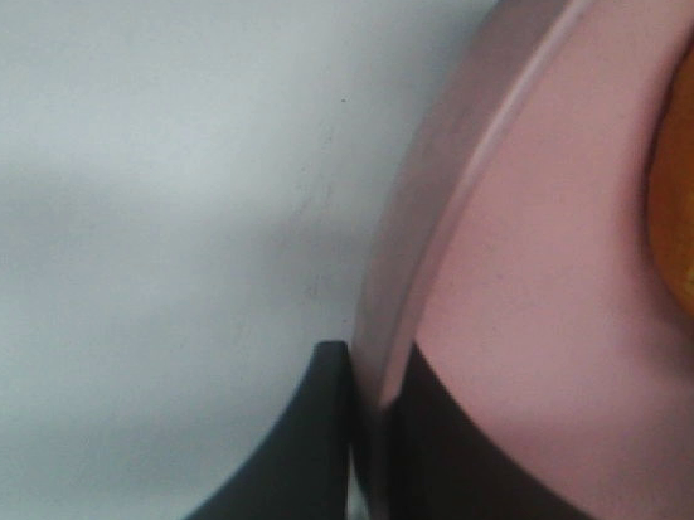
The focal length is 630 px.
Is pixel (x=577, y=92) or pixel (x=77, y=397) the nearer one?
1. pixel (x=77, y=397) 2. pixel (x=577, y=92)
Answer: 2
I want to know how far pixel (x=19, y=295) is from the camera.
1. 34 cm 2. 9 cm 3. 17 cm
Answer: 3
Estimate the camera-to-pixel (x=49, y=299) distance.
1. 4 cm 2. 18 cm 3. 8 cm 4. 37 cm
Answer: 2
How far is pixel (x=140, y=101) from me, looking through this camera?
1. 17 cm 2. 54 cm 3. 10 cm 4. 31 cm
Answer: 1
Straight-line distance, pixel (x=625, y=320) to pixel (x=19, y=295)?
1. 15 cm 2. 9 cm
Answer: 1
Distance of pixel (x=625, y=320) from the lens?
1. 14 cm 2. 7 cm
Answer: 1
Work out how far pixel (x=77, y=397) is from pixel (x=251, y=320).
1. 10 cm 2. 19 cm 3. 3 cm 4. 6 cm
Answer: 4
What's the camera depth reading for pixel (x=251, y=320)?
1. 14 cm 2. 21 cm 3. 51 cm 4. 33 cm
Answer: 2
